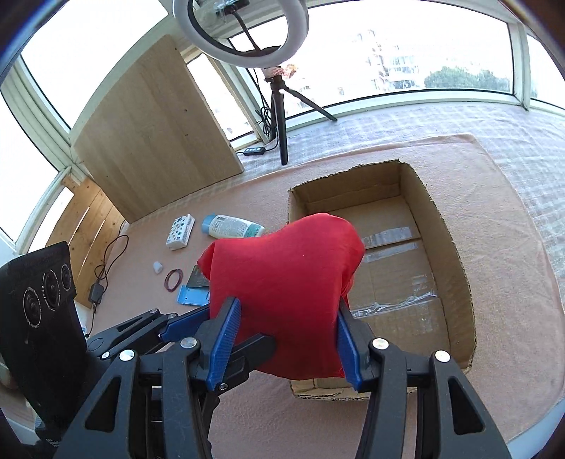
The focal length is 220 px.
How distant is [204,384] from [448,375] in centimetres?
8.5

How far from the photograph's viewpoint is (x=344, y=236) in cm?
11.0

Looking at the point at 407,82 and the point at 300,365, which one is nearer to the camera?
the point at 300,365

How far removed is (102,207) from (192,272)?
663 mm

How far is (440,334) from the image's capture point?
0.567 feet

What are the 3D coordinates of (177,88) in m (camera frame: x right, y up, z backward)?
(-0.237, 0.348, -0.349)

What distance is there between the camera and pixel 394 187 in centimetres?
27.8

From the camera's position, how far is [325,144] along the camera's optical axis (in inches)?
17.32

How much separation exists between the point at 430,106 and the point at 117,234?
45.77 inches

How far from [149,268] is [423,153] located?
0.651 metres

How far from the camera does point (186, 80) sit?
33.6 centimetres

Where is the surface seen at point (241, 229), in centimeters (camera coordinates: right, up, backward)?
(-7.0, 2.5, -35.5)

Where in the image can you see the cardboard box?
(456, 247)

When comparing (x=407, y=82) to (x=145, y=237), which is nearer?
(x=407, y=82)

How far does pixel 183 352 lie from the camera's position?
0.220 feet

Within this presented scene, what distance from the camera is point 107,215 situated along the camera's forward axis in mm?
676

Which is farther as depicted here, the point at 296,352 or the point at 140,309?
the point at 140,309

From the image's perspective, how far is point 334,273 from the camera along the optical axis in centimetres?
10.1
